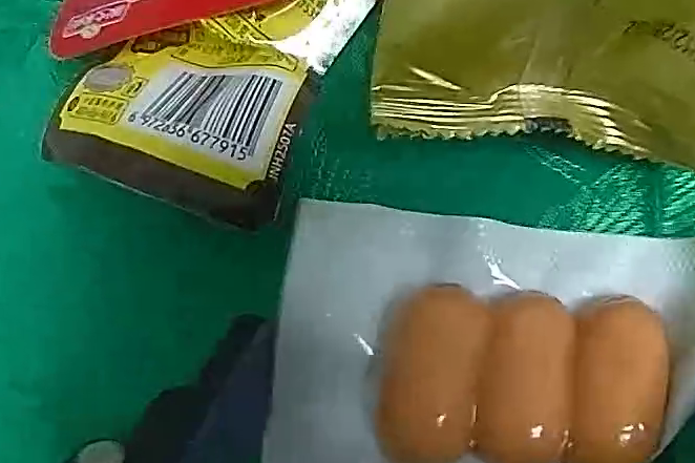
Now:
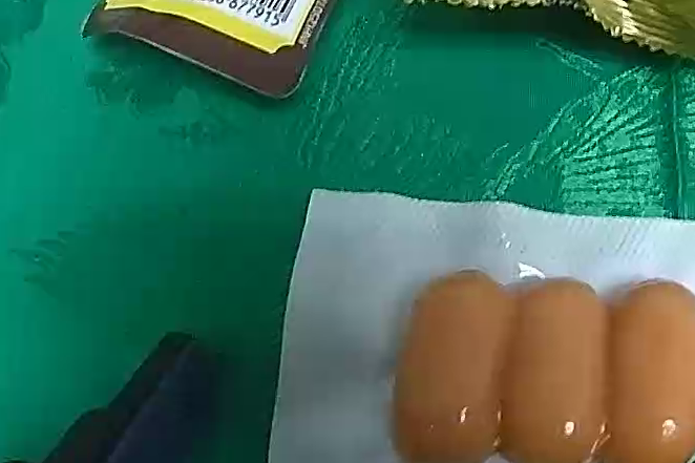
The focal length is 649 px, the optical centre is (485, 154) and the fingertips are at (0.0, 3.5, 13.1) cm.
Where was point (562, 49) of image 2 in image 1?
[542, 151]
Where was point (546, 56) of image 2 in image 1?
[526, 159]
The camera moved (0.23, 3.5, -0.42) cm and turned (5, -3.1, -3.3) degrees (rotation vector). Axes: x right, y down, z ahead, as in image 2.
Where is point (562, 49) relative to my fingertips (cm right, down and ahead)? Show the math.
Match in image 1: (542, 151)
Lens distortion: small
With the camera's turn undone = (542, 151) rotated by (-5, 3.1, 3.3) degrees = (576, 212)
Disparity in y = 212 - 49 = 163 px
Pixels from centre = 212 - 154 = 58 px
Depth = (focal length * move down - pixels from centre * move ahead) / disparity = (649 * 3.5 - 58 * (-0.42)) / 163 = (2271.5 - (-24.36)) / 163 = 2295.86 / 163 = 14.1 cm
Right of the camera = (x - centre x) * depth / focal length = (562 - 485) * 14.1 / 649 = 1.7 cm
Down from the camera = (y - centre y) * depth / focal length = (49 - 154) * 14.1 / 649 = -2.3 cm
Offset = (right, down, depth) - fingertips = (1.7, -2.3, 14.1) - (0.0, 3.5, 13.1) = (1.7, -5.8, 1.0) cm
Would the fingertips close on that exact spot? no
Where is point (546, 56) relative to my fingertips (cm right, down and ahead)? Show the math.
Match in image 1: (526, 159)
Lens distortion: small
With the camera's turn undone = (526, 159) rotated by (-5, 3.1, 3.3) degrees = (560, 219)
Disparity in y = 219 - 56 = 163 px
Pixels from centre = 219 - 154 = 65 px
Depth = (focal length * move down - pixels from centre * move ahead) / disparity = (649 * 3.5 - 65 * (-0.42)) / 163 = (2271.5 - (-27.3)) / 163 = 2298.8 / 163 = 14.1 cm
Right of the camera = (x - centre x) * depth / focal length = (546 - 485) * 14.1 / 649 = 1.3 cm
Down from the camera = (y - centre y) * depth / focal length = (56 - 154) * 14.1 / 649 = -2.1 cm
Offset = (right, down, depth) - fingertips = (1.3, -2.1, 14.1) - (0.0, 3.5, 13.1) = (1.3, -5.6, 1.0) cm
Would the fingertips close on that exact spot? no
